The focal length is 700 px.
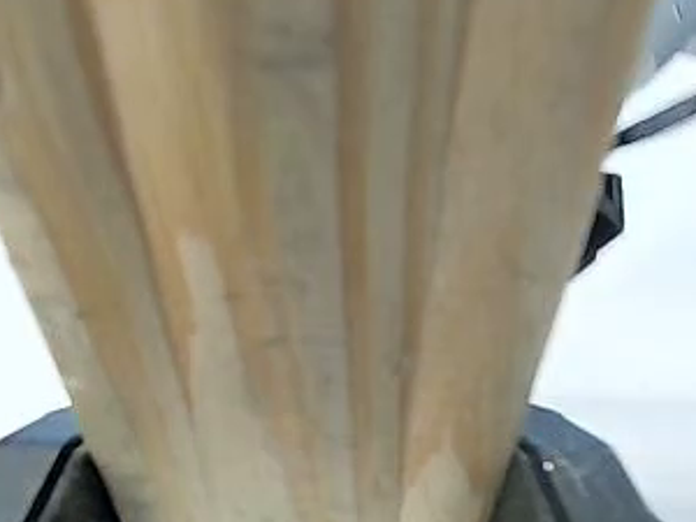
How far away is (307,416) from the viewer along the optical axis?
0.213ft

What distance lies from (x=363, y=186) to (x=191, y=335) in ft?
0.064

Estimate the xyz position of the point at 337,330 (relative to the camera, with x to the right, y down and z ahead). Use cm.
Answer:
(-0.1, 0.6, 6.1)

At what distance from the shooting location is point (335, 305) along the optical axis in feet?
0.198

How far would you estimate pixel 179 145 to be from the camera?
5.6 centimetres

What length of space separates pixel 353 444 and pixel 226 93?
0.111ft

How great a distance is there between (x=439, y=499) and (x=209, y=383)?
0.093ft

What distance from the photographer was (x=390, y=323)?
6.2 centimetres

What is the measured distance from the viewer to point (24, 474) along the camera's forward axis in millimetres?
65

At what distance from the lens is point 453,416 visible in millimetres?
67

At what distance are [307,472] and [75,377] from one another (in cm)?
2.4

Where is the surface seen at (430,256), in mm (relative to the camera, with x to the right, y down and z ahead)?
(7, 0, 60)

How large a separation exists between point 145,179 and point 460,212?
0.025 meters

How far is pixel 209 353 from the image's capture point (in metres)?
0.062

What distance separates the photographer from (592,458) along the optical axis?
2.71 inches

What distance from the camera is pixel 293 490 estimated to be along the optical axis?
70mm

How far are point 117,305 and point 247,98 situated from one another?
0.021m

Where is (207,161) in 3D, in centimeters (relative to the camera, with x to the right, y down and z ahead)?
(-1.1, -0.8, 5.6)
